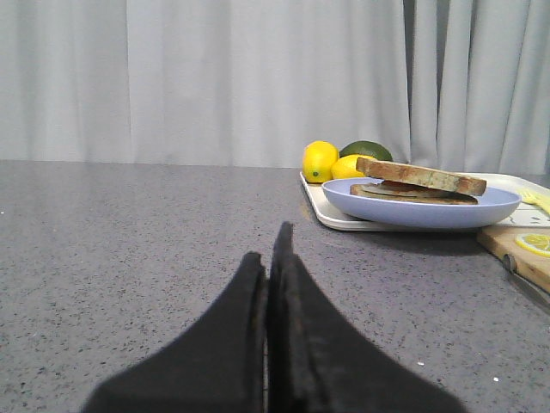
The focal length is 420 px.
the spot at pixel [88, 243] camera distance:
44cm
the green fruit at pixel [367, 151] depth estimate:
67cm
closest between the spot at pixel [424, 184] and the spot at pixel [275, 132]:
the spot at pixel [424, 184]
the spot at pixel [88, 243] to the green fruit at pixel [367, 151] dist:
42cm
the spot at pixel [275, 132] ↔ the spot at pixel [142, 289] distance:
49cm
